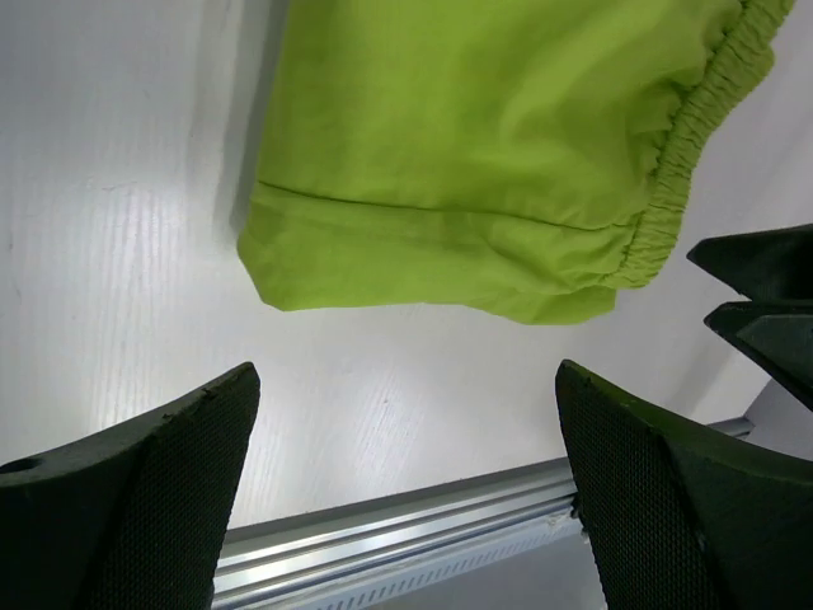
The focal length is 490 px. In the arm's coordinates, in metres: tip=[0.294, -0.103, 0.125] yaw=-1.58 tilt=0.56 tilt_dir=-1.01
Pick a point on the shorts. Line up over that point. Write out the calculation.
Shorts: at (483, 153)
Where the gripper would land: (310, 249)
Gap right in the picture: about 0.090 m
Gap up in the picture: about 0.028 m
Picture right, in the arm's axes = (cos(yaw), sin(yaw)) = (cos(-1.58), sin(-1.58)) = (-0.009, -1.000)
Picture up, in the arm's axes = (-sin(yaw), cos(yaw)) = (1.000, -0.009)
Move = gap right * picture right + gap up * picture up = 0.090 * (-0.009, -1.000) + 0.028 * (1.000, -0.009) = (0.027, -0.090) m
Goal = tip + move = (0.294, -0.103) + (0.027, -0.090) = (0.321, -0.193) m
Length of the move = sqrt(0.027^2 + (-0.090)^2) = 0.094 m
Already lined up (within 0.02 m)? 0.094 >= 0.02, so no
